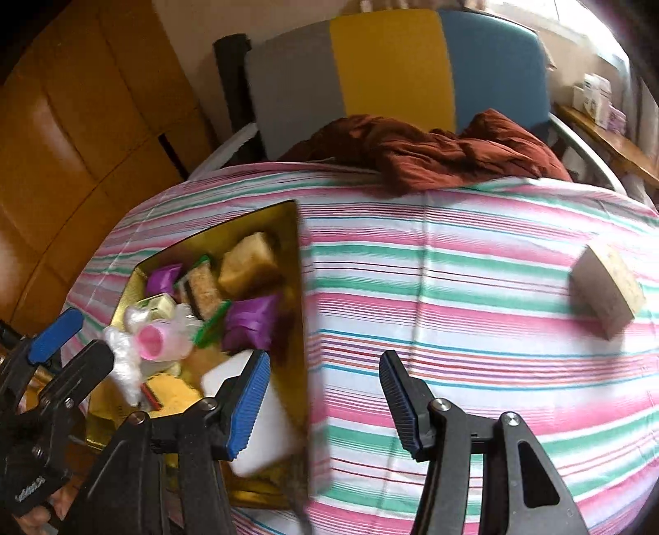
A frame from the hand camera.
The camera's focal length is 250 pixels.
[request] Tell me the distance from the camera to pixel (243,304).
[reply] roughly 0.230 m
[request] Check whether the distance from the camera to pixel (350,313) exceeds 0.5 m. Yes or no?
[reply] no
[request] What depth does the camera see pixel (131,337) at?
[reply] roughly 0.170 m
[request] how far away is pixel (243,304) from pixel (216,105)
[reply] roughly 1.450 m
[request] Say the depth of pixel (216,105).
[reply] roughly 1.069 m
[request] Which is farther away in this picture, pixel (304,80) or pixel (213,272)?
[reply] pixel (304,80)
